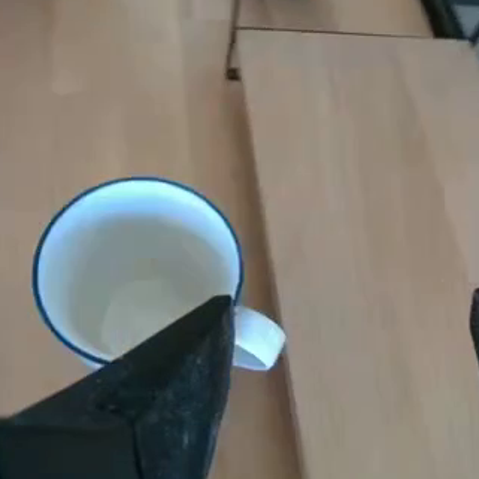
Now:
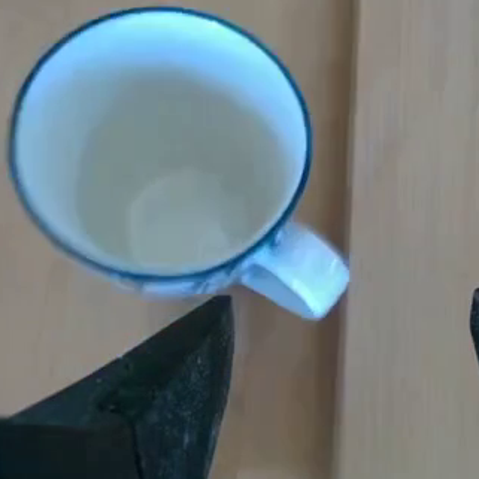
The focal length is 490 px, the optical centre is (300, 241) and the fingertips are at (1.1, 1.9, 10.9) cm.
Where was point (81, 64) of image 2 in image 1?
[86, 216]
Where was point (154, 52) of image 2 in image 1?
[134, 205]
